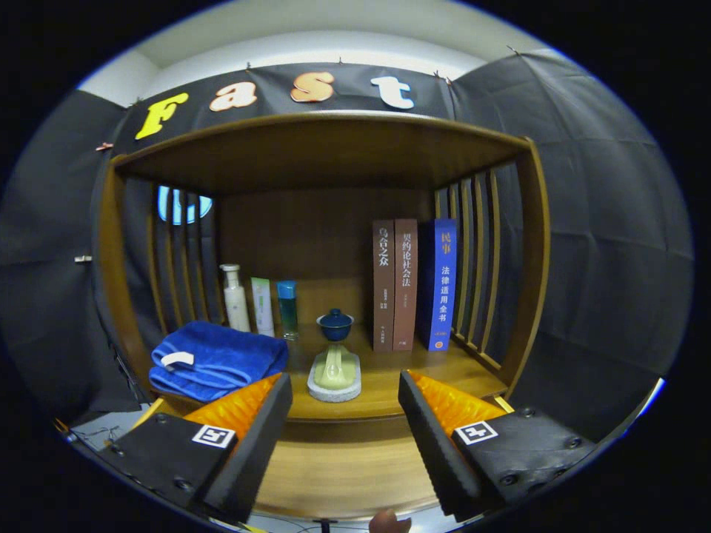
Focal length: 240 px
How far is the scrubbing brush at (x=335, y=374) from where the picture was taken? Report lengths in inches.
around 11.0 in
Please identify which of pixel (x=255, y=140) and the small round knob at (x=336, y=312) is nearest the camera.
pixel (x=255, y=140)
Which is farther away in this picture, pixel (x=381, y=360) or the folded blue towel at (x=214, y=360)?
pixel (x=381, y=360)
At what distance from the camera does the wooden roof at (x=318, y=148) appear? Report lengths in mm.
around 284 mm
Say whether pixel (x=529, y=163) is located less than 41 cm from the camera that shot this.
yes
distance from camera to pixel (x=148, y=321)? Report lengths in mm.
around 794 mm
